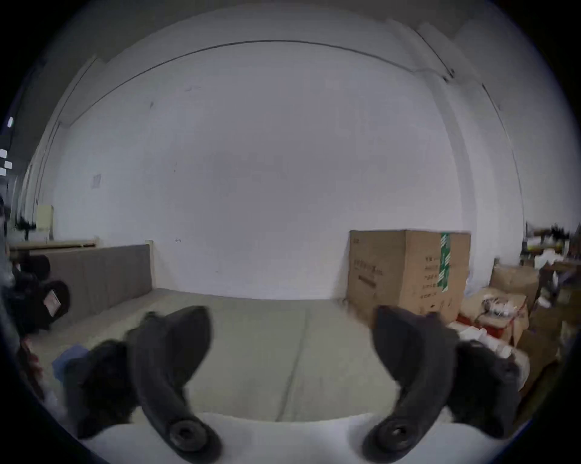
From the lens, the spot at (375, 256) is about 31.6 inches away.
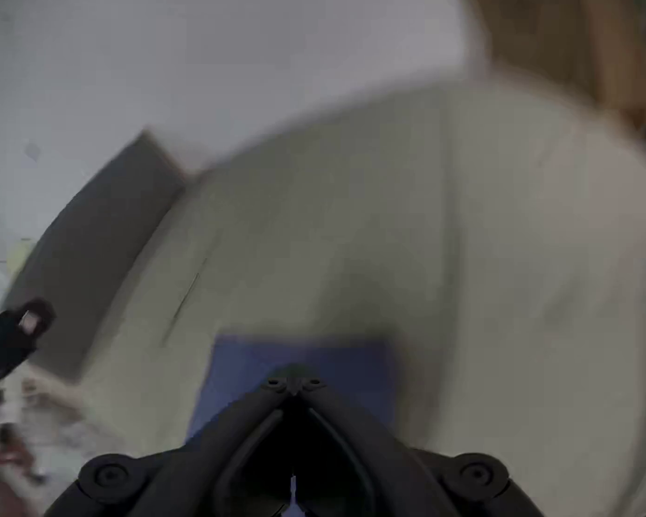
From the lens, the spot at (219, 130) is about 42.4 inches away.
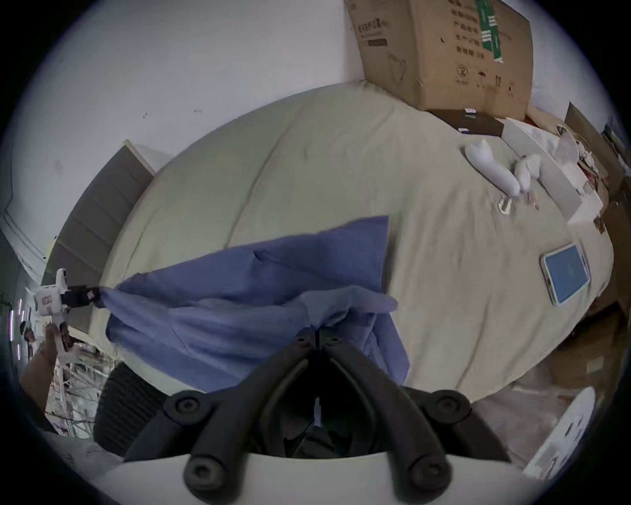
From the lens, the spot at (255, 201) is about 12.2 inches away.
